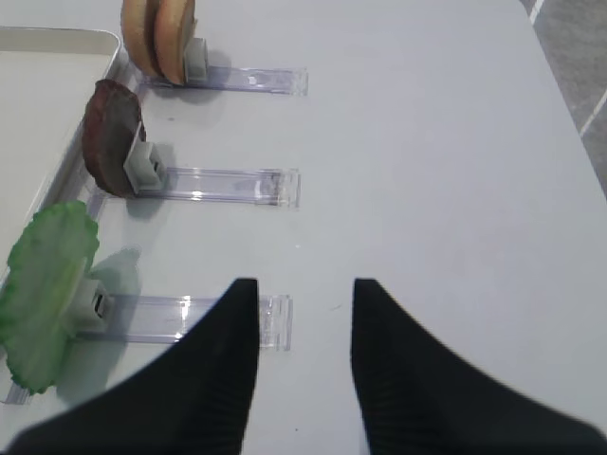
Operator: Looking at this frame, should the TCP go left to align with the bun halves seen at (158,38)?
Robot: yes
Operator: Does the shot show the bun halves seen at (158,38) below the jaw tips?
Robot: no
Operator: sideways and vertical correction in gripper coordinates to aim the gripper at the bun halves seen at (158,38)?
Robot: 5.2 inches left, 2.3 inches up
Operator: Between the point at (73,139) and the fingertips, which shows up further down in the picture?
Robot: the fingertips
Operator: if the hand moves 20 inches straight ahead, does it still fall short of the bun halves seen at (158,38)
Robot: no
